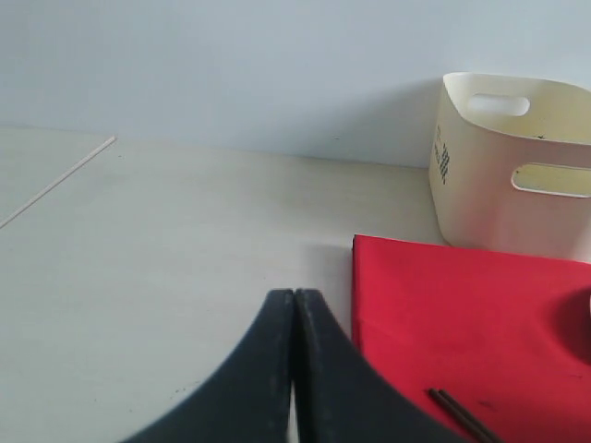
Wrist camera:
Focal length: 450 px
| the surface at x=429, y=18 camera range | 23 in. |
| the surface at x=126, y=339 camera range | 15 in. |
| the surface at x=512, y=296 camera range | 16 in. |
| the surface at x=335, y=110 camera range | 26 in. |
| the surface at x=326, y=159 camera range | 27 in. |
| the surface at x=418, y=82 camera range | 25 in. |
